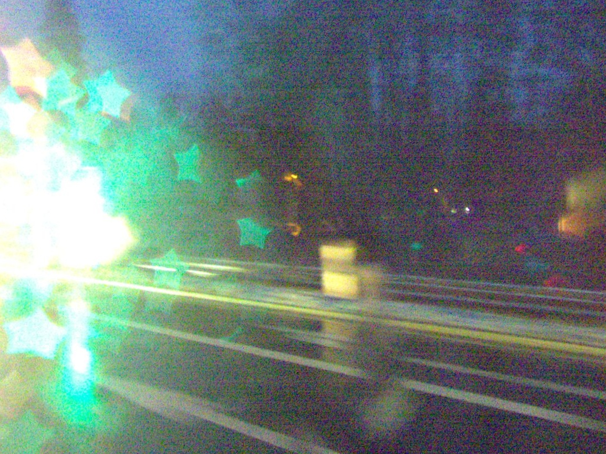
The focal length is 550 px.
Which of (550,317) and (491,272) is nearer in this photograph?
(550,317)

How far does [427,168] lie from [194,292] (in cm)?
4367

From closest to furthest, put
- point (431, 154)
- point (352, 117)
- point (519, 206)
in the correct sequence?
point (519, 206), point (352, 117), point (431, 154)

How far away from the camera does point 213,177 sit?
29055 millimetres

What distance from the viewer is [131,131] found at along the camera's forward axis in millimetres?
71301

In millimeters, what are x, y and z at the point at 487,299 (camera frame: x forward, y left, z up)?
(11553, -3798, -1452)

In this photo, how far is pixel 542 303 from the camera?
10.9 m

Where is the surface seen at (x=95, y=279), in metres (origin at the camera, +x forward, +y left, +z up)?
(13.35, 5.08, -1.24)

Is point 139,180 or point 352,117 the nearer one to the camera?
point 352,117

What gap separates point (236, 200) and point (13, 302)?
790 inches

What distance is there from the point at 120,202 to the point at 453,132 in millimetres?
33033

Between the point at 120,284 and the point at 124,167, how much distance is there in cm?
6134

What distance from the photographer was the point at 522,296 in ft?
36.7

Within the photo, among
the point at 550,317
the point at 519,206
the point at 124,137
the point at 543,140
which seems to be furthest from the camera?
the point at 124,137

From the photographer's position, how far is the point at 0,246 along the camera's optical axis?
2717 centimetres

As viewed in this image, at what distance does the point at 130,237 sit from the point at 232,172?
651 centimetres

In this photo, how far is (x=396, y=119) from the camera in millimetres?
49042

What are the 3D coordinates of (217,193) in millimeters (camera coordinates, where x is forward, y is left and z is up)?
(29437, 4647, 1739)

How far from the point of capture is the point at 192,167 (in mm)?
28564

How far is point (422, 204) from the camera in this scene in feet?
159

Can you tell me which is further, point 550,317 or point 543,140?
point 543,140

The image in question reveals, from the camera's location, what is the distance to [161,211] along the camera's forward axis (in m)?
34.4

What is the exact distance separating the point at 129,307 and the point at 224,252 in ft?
49.3
